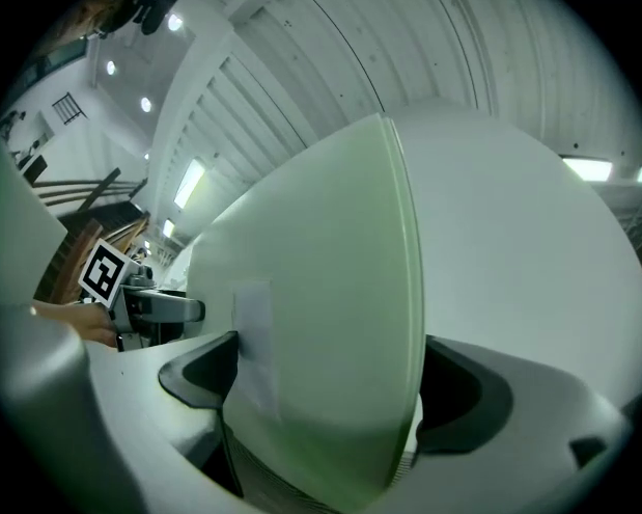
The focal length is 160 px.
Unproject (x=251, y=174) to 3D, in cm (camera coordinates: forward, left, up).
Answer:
(182.5, 91.9, 107.5)

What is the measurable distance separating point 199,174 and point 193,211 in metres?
1.810

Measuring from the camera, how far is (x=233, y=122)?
4.111ft

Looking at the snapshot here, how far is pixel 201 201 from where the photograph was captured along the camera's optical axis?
95.43 inches

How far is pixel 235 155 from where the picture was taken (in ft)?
5.261

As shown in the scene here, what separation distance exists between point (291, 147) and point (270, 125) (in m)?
0.332

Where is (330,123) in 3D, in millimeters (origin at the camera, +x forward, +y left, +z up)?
(1187, -83, 1245)

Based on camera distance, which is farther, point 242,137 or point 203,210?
point 203,210

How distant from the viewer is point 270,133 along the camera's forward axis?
1.341m

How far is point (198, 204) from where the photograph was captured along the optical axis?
2.486 m

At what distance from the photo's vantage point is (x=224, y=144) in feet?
4.889

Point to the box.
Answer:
(323, 342)

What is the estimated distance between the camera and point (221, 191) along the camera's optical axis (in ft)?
7.050

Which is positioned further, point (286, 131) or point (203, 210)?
point (203, 210)

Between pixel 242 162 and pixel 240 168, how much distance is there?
4.25 inches

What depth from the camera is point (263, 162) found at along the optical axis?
5.413 feet

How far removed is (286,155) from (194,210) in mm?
2532
